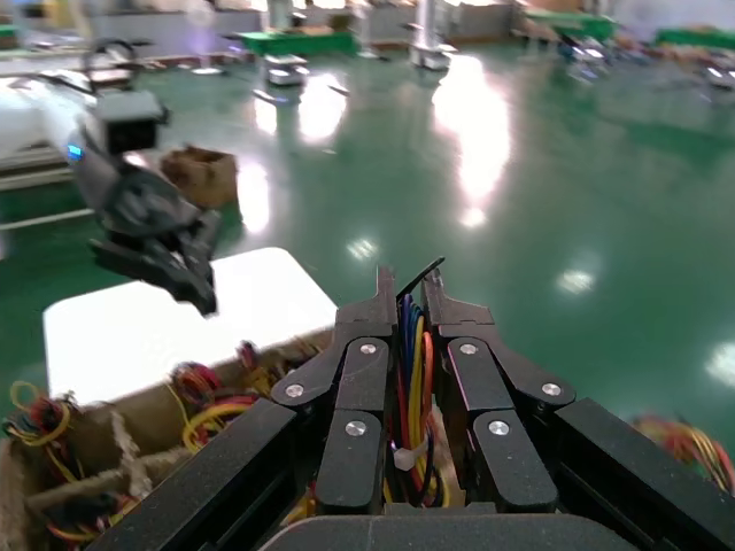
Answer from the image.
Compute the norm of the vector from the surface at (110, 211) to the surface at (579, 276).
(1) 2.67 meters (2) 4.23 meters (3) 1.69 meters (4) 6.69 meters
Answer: (1) 2.67 meters
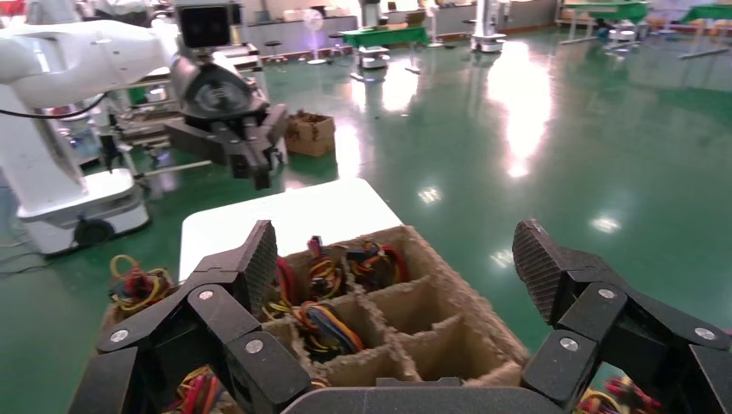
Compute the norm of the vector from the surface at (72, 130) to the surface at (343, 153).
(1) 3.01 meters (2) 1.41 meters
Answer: (1) 3.01 meters
